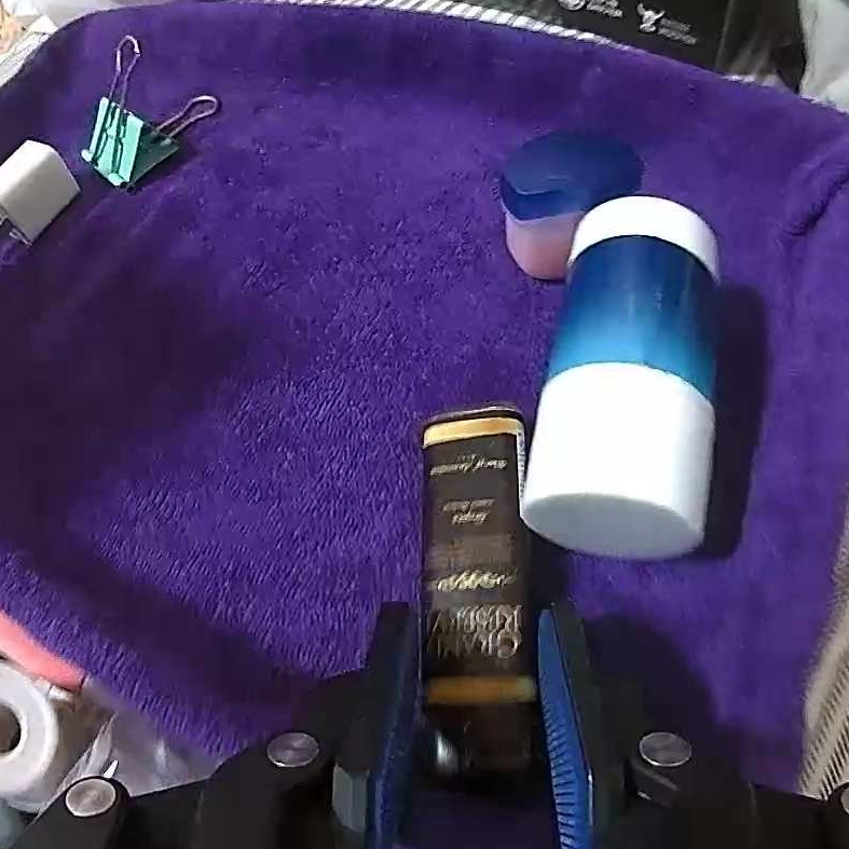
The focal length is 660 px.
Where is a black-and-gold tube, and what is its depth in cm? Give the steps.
Location: (476, 563)
Edges: (421, 595), (532, 592)
Apparent size = sqrt((532 - 421)^2 + (595 - 592)^2) = 111 px
Actual size ≈ 2.2 cm
Depth = focal length * actual size / apparent size = 660 * 2.2 / 111 = 13.1 cm
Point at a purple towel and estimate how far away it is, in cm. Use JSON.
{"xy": [271, 369], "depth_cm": 16.3}
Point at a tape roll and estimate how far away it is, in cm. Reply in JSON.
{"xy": [1, 730], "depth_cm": 10.1}
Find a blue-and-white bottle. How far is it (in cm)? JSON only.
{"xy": [627, 380], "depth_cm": 11.8}
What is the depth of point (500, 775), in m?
0.113
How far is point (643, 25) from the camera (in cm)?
22.1
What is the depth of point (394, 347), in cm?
16.4
